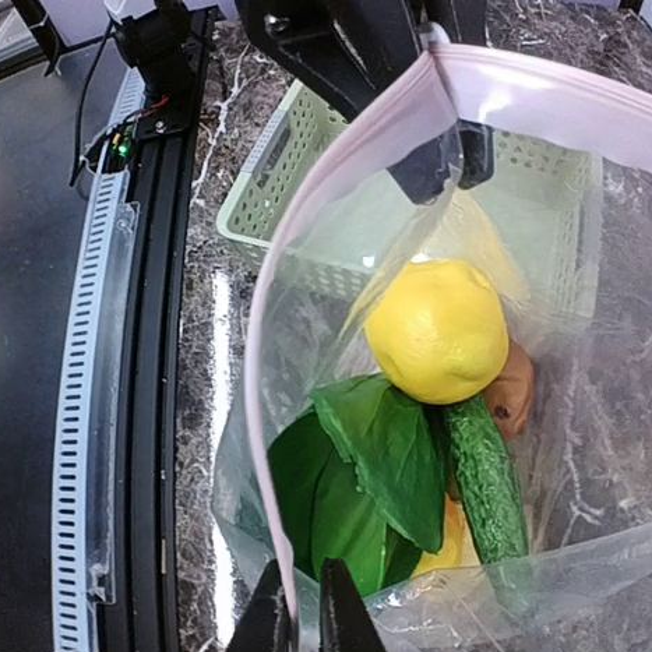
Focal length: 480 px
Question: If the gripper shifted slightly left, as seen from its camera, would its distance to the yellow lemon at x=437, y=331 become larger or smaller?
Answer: larger

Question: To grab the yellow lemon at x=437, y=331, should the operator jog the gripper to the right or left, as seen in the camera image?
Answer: right

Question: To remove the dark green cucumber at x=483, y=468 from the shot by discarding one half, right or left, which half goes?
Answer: right

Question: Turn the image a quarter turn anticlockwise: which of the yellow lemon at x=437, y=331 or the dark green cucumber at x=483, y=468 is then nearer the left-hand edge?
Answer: the yellow lemon

